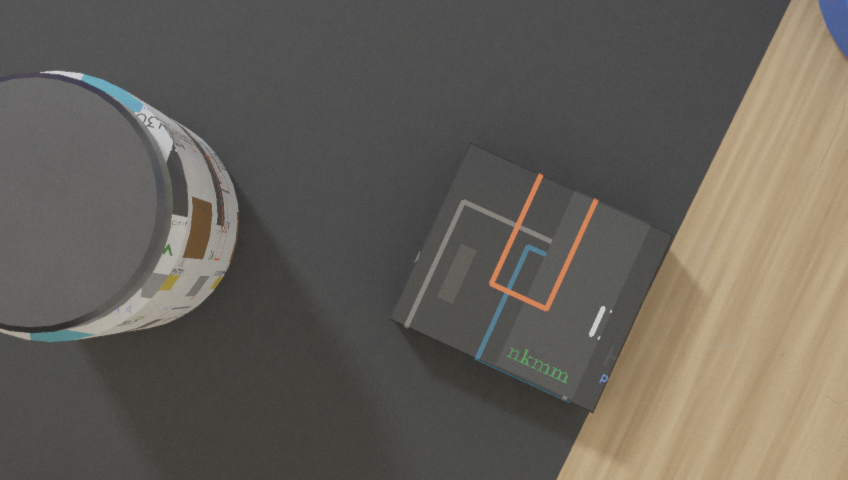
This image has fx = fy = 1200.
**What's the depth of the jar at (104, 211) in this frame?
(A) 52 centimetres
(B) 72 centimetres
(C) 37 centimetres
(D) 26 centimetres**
C

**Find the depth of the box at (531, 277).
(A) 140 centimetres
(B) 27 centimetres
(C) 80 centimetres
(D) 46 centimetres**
D

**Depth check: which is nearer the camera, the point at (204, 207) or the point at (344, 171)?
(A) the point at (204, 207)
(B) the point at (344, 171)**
A

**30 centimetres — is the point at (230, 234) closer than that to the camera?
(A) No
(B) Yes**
A

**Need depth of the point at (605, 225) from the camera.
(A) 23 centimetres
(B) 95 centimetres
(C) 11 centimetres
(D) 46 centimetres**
D

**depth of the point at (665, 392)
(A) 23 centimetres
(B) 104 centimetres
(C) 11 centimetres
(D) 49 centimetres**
D

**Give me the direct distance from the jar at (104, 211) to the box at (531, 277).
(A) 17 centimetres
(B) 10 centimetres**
A

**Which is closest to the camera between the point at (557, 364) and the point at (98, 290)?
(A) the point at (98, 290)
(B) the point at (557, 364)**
A

